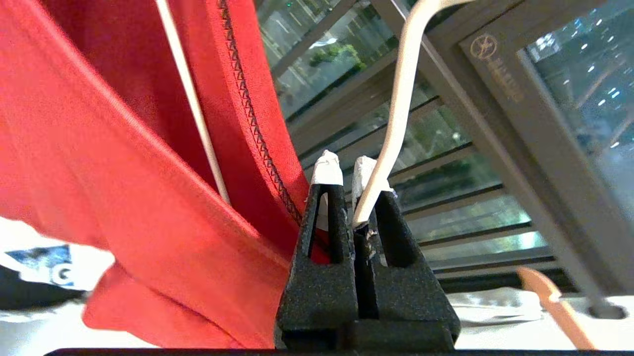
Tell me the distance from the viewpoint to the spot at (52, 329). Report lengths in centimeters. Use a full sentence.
Along the camera's viewing axis, the spot at (52, 329) is 61.7 cm out.
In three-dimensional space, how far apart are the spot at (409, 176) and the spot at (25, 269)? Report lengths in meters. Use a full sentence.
From the spot at (409, 176) to the spot at (25, 269) it is 0.822 m.
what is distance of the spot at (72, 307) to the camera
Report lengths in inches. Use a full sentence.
The spot at (72, 307) has a depth from the camera of 24.5 in.
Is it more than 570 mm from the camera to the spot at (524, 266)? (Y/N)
Y
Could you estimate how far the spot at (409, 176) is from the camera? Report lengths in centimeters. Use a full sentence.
The spot at (409, 176) has a depth from the camera of 81.6 cm.
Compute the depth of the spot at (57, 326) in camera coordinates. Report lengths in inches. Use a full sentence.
The distance between the lens and the spot at (57, 326) is 24.5 in.
